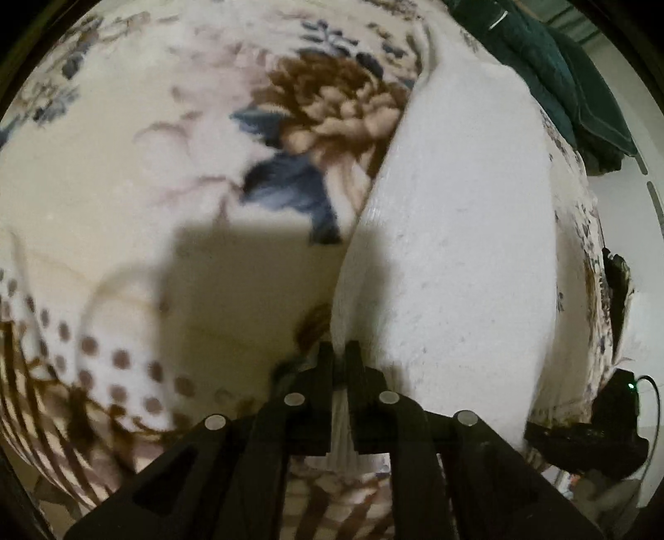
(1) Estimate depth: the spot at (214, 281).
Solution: Roughly 0.11 m
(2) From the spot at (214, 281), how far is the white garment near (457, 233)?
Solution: Roughly 0.14 m
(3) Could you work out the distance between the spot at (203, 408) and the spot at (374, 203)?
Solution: Roughly 0.14 m
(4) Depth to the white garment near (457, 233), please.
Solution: Roughly 0.15 m
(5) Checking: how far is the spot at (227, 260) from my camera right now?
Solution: Roughly 0.11 m
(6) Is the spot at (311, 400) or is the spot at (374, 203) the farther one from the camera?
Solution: The spot at (374, 203)
